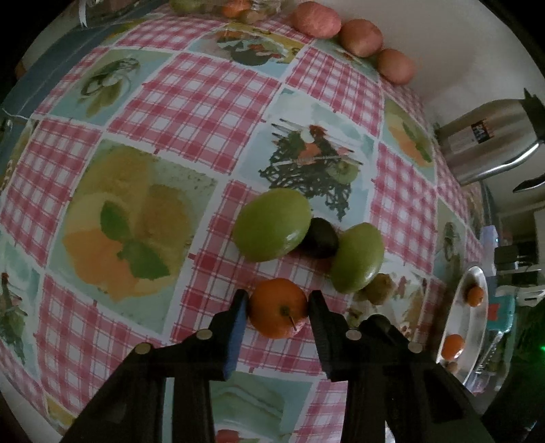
what is distance of the orange located at (278, 307) to the camera
Somewhere near 4.3 in.
Quick one: the spot at pixel (349, 117) nearer the lens than the spot at pixel (132, 222)? (Y/N)
N
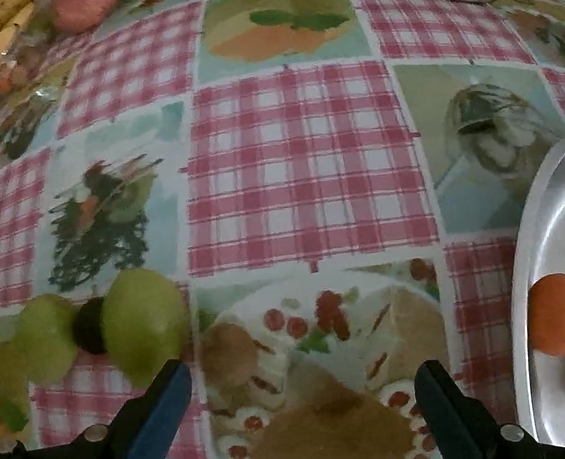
what is distance of the spot at pixel (562, 174) to the camera
Somewhere near 5.0 in.
